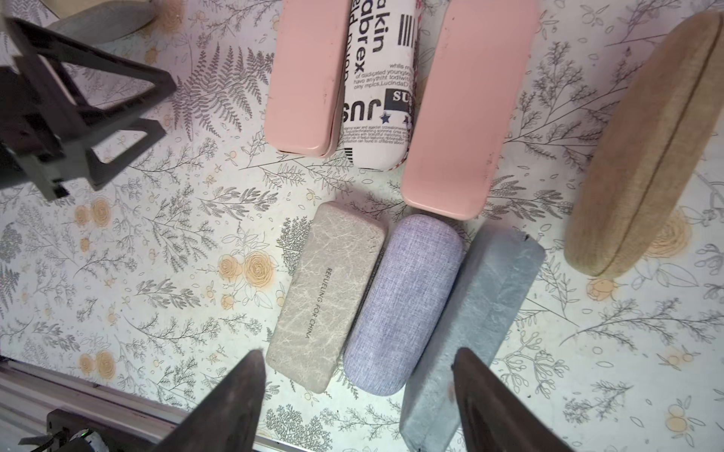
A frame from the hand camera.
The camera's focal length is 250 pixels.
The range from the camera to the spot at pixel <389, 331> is 0.215 metres.
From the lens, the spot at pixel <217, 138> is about 0.293 metres away.
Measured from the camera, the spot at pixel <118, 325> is 0.323 metres away.
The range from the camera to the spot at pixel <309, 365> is 0.232 metres.
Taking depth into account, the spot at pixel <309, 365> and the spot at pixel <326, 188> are 0.159 metres apart.
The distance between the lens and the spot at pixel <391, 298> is 0.214 metres.
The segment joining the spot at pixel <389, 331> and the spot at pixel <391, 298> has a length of 0.027 metres.
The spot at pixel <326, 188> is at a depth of 0.266 metres.
